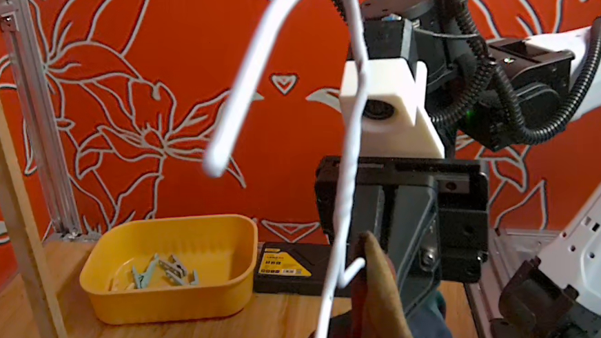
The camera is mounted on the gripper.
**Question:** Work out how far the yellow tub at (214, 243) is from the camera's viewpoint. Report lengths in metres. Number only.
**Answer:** 0.772

